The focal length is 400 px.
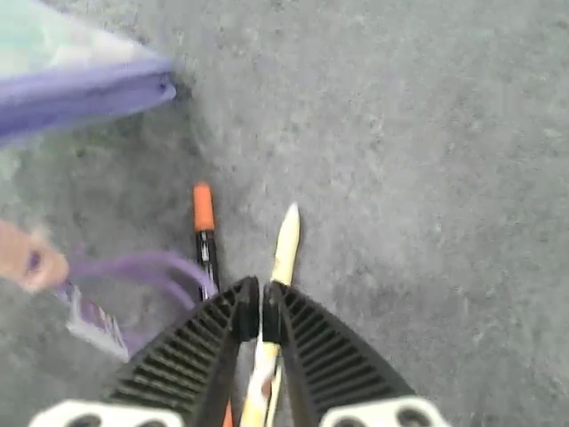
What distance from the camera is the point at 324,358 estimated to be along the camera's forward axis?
9.5 centimetres

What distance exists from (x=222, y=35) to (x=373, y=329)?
20.8 centimetres

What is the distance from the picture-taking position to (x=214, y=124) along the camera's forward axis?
24.6 cm

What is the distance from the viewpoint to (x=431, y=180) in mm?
242

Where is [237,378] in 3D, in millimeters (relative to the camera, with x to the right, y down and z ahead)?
(-28, 84, 205)

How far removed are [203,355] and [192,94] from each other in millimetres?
196

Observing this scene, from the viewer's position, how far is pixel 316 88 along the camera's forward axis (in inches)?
10.13

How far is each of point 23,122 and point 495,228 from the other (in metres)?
0.24

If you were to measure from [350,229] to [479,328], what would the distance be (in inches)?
3.43

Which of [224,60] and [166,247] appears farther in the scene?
[224,60]

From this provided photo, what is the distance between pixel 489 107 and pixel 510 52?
0.05m

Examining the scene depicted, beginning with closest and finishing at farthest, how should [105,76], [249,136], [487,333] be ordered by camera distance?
1. [105,76]
2. [487,333]
3. [249,136]

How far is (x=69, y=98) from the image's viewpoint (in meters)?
0.18

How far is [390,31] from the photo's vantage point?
0.27 m

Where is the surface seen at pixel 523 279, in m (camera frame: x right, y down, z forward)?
(0.130, 0.037, 0.228)

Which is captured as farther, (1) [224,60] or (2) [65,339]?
(1) [224,60]

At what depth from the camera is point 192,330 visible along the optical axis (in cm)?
10.4

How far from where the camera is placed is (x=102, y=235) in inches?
8.77

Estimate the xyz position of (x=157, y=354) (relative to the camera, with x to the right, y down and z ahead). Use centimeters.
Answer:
(-3.1, 3.2, 9.2)

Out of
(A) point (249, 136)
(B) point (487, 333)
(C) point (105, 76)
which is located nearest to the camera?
(C) point (105, 76)

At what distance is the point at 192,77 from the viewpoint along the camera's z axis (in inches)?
10.05

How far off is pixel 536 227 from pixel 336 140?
0.422 feet

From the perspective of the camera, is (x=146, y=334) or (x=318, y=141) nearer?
(x=146, y=334)
